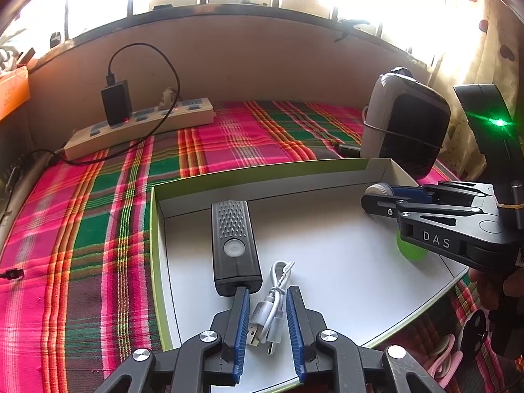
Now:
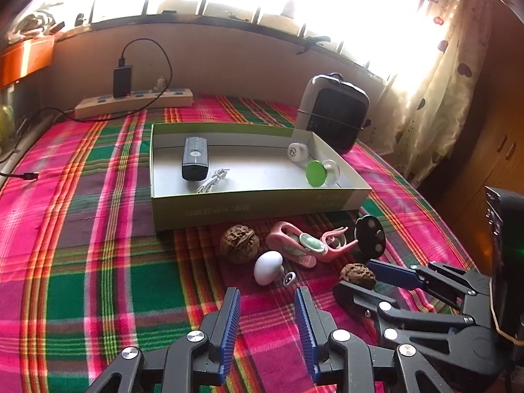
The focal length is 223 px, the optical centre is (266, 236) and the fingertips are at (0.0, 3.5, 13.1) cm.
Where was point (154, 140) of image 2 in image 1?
[163, 207]
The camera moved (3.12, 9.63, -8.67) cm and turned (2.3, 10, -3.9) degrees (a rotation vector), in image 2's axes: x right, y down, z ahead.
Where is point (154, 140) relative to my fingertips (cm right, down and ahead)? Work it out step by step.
In image 1: (163, 207)
Lens distortion: too large to triangulate
Depth by eye ≈ 23.1 cm
Right of the camera ≈ -13.9 cm
Down from the camera ≈ -11.9 cm
Offset = (right, down, depth) - fingertips = (-13.9, -11.9, 23.1) - (0.0, 3.5, 13.1) = (-13.9, -15.4, 10.0) cm
Would the fingertips close on that exact spot? no
